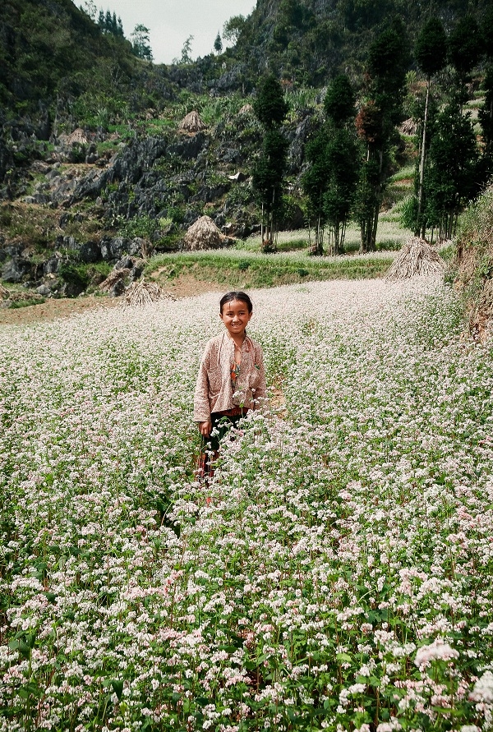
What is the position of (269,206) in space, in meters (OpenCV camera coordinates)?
(2.07, -14.59, 42.84)

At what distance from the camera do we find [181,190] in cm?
6178

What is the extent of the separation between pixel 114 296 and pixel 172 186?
36933 mm

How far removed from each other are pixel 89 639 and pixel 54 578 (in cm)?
67

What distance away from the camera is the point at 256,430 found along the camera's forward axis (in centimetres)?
505

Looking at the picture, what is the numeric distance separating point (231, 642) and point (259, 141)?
243 ft

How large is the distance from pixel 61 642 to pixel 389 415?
4.53m

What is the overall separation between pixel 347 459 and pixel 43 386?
19.8 feet

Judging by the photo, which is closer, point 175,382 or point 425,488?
point 425,488

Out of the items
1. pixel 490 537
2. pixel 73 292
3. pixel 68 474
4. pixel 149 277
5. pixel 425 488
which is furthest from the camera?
pixel 73 292

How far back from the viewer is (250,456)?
182 inches

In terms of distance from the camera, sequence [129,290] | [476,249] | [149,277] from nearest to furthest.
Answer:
1. [476,249]
2. [129,290]
3. [149,277]

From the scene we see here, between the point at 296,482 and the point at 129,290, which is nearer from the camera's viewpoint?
the point at 296,482

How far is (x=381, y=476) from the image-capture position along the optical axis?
4109 millimetres

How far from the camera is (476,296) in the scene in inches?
399

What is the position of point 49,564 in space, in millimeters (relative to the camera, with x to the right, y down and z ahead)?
(-1556, 1573, 3701)

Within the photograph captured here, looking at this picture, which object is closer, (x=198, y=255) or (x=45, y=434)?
(x=45, y=434)

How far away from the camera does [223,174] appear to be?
2532 inches

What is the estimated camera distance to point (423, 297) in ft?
43.8

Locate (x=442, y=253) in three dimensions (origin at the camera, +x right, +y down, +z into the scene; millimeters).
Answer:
(8971, -5153, 21422)

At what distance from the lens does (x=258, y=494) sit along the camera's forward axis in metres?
4.52

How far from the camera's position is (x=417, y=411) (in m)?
6.09

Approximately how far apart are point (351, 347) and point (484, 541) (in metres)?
6.91
